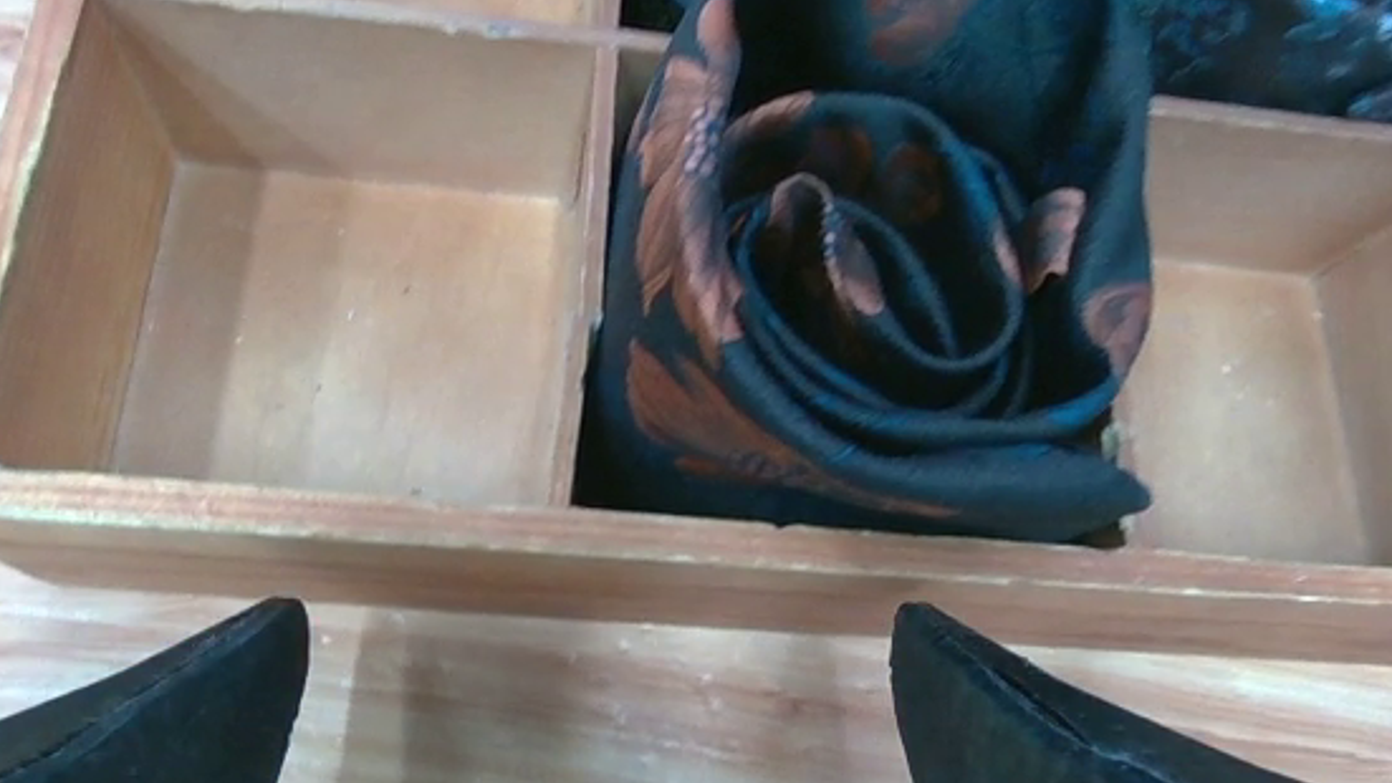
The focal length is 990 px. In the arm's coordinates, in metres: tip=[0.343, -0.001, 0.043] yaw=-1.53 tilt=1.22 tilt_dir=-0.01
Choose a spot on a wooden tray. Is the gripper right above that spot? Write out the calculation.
Wooden tray: pixel (276, 304)
Where the gripper would land: (577, 664)
Offset right in the picture ≈ -0.059 m
Offset up in the picture ≈ 0.067 m
Picture right, in the arm's axes = (cos(yaw), sin(yaw)) = (cos(-1.53), sin(-1.53)) = (0.041, -0.999)
Picture up, in the arm's axes = (-sin(yaw), cos(yaw)) = (0.999, 0.041)
Move = offset right · picture right + offset up · picture up = -0.059 · (0.041, -0.999) + 0.067 · (0.999, 0.041) = (0.065, 0.062) m
Goal = tip + move = (0.343, -0.001) + (0.065, 0.062) = (0.408, 0.061) m
Distance to move = √(0.065² + 0.062²) = 0.090 m
Lined up (within 0.02 m)? 0.090 ≥ 0.02, so no
